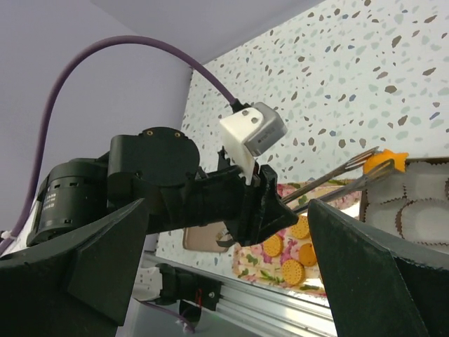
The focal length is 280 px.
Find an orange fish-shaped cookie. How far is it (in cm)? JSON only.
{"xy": [387, 154], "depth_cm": 39.0}
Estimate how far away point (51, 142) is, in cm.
77.2
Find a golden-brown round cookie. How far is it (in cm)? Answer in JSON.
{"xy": [307, 258], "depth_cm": 52.4}
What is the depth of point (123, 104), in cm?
92.9
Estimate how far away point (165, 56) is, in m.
1.063
